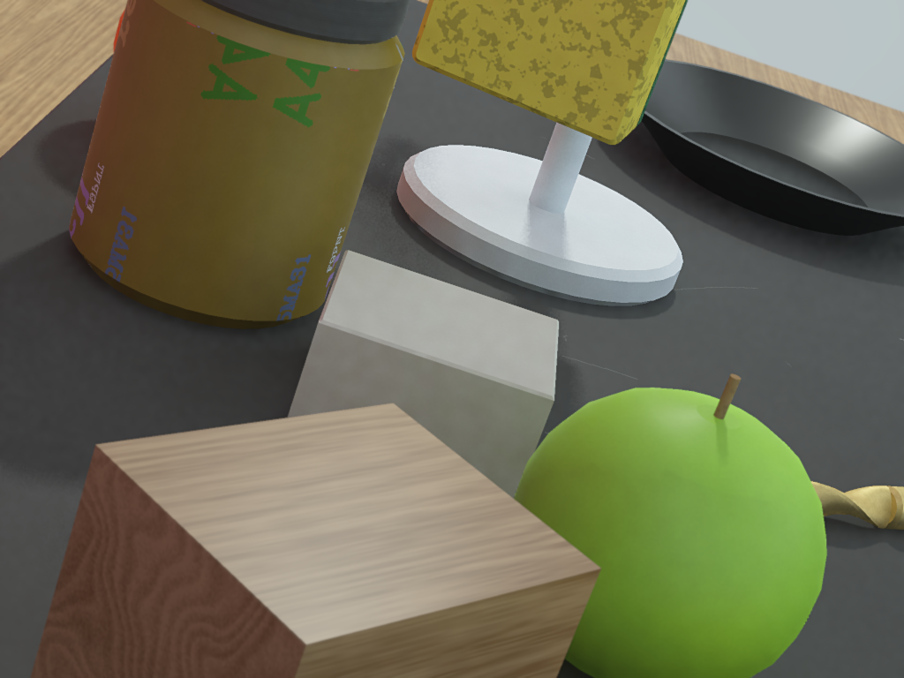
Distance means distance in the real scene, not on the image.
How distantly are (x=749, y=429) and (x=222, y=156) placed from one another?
0.557 ft

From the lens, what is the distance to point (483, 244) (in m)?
0.64

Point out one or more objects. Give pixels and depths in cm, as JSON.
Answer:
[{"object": "plate", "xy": [777, 150], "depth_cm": 89.6}]

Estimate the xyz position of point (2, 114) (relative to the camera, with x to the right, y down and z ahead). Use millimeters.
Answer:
(-712, -356, 3003)

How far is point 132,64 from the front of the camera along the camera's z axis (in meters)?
0.51

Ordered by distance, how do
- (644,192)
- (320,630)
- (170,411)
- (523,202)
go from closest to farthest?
(320,630)
(170,411)
(523,202)
(644,192)

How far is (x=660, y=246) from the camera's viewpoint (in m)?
0.68

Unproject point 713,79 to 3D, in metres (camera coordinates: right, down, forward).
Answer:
(0.125, -0.124, 0.908)

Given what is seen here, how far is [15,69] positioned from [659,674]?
295.8 cm

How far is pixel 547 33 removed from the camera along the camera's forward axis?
1.919ft

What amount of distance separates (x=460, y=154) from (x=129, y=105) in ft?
0.68

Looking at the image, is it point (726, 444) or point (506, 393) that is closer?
point (726, 444)

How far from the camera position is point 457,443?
49.2 cm

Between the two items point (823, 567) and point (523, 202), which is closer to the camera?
point (823, 567)

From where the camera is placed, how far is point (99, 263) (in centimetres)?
53.1

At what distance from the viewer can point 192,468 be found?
0.35 metres

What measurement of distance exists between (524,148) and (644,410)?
14.99 inches

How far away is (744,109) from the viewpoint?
90.7cm
